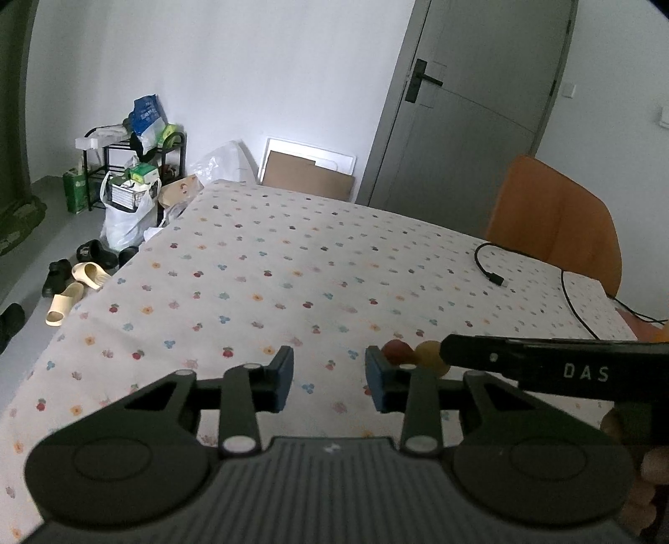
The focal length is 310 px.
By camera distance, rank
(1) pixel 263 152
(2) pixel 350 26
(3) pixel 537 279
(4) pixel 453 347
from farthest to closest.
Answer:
(1) pixel 263 152 > (2) pixel 350 26 > (3) pixel 537 279 > (4) pixel 453 347

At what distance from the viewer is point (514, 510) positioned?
35mm

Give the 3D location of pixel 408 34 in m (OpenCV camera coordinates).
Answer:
(0.368, -1.185, 1.127)

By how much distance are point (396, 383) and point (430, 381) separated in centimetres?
1.3

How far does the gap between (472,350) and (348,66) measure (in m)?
1.553

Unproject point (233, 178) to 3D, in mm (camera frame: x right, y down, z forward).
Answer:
(-469, -481, 1367)

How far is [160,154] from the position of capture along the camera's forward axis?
142.0 centimetres

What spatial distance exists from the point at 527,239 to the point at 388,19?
129.5 centimetres

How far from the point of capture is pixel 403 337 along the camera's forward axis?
0.233 meters

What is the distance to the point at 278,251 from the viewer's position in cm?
28.7

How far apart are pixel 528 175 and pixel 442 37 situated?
3.645ft

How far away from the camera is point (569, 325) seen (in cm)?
31.1

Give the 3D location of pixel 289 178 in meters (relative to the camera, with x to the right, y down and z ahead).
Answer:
(-0.221, -0.521, 1.536)

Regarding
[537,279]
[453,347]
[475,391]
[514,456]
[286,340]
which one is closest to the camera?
[514,456]

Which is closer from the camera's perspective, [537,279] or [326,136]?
[537,279]

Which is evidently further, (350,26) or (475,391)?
(350,26)

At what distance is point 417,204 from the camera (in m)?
1.650

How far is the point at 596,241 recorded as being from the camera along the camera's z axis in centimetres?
60.4

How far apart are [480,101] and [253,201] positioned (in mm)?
1517

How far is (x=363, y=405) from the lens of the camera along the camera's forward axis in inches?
6.99

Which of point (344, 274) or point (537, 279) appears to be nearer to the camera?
point (344, 274)

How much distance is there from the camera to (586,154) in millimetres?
990

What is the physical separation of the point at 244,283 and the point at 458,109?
157.1cm
